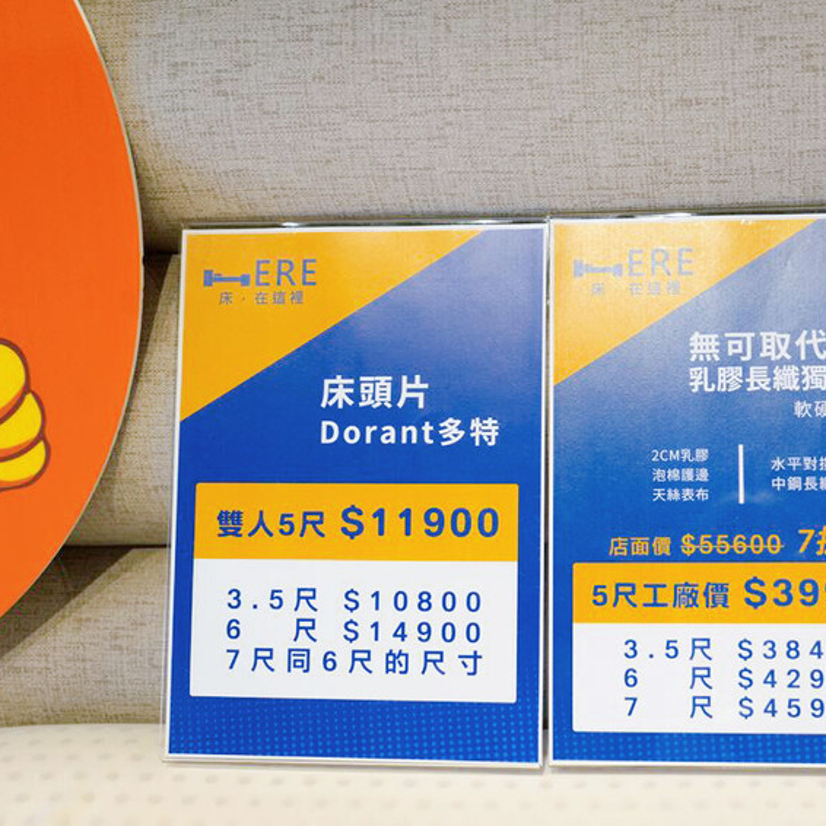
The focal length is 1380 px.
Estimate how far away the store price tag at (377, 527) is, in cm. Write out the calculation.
Endpoints: (353, 226), (353, 761)
True size ~ 30.1 cm
Apparent size = 761 - 226 = 535 px
Distance from the camera = focal length * true size / apparent size = 1380 * 30.1 / 535 = 77.6 cm
